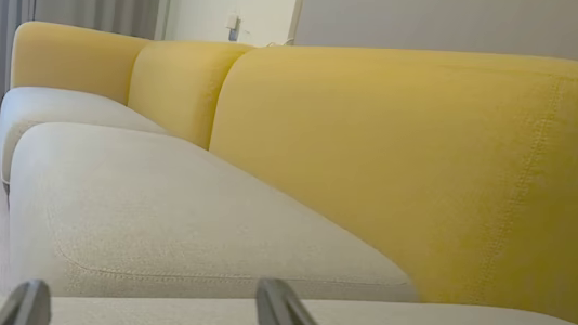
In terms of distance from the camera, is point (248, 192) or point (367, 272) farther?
point (248, 192)

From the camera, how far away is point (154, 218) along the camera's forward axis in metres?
0.743

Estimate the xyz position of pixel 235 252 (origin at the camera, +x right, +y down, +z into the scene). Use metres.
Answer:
(-0.069, 0.120, 0.710)

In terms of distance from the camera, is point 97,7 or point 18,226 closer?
point 18,226

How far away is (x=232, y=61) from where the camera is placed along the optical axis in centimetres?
180.2

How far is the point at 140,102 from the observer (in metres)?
2.503

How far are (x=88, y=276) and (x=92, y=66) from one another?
2313mm

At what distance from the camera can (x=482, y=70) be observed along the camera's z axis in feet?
3.092

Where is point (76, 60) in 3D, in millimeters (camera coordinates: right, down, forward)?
(-1065, -536, 2645)

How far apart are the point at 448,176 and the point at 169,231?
0.444 m

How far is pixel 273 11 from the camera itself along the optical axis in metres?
2.188

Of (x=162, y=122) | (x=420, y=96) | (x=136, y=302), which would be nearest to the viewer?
(x=136, y=302)

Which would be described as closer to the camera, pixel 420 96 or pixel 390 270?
pixel 390 270

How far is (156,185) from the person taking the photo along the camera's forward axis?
92.2cm

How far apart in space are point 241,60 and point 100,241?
114.4 centimetres

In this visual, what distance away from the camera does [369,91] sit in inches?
44.02

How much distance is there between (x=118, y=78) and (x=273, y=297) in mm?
2807

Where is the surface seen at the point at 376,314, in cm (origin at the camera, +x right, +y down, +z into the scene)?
(8.7, 15.3, 55.1)

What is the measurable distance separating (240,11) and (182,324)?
2184mm

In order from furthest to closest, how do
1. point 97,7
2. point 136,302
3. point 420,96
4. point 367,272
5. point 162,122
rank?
point 97,7 > point 162,122 > point 420,96 > point 367,272 > point 136,302

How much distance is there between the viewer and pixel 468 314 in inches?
24.98

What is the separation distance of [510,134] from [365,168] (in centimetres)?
27.9

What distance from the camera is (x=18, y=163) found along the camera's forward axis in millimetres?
1219
